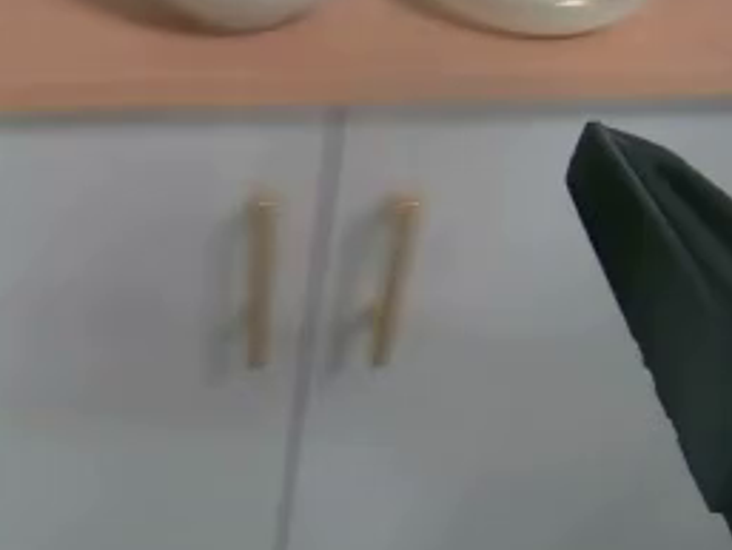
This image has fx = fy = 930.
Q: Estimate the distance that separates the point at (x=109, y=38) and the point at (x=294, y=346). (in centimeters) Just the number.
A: 25.4
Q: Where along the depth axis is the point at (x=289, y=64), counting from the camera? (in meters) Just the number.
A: 0.444
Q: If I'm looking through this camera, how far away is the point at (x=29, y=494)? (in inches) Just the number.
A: 28.1
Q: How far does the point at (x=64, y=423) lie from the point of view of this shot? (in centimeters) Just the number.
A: 64.6
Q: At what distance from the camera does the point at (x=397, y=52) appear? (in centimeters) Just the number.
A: 46.1
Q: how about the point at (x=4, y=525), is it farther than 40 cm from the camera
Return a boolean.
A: True
